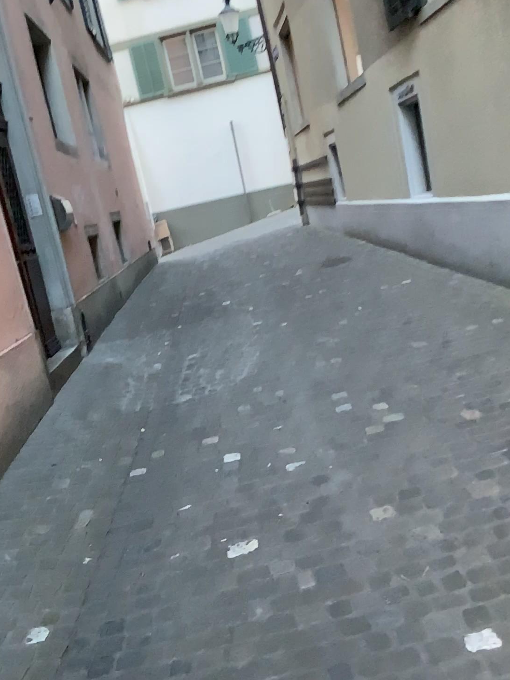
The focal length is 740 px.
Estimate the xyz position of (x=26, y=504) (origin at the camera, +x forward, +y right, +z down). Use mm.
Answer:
(3663, -1119, 804)

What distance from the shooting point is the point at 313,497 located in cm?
317

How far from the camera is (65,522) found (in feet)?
11.2

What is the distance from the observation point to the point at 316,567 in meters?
2.65

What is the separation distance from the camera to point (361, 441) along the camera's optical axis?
3.59 m

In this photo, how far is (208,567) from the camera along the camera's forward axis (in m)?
2.82

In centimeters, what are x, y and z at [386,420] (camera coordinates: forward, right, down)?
(377, 66, 40)

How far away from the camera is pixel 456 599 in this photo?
7.57ft

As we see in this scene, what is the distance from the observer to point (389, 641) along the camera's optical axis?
220 centimetres

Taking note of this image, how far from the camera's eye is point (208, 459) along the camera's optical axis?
385cm

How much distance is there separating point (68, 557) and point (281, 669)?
124cm

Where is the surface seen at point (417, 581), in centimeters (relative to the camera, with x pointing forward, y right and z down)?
(243, 52, 77)

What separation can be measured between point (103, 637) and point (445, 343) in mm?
2955

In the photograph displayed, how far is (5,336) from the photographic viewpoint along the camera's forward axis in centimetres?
456
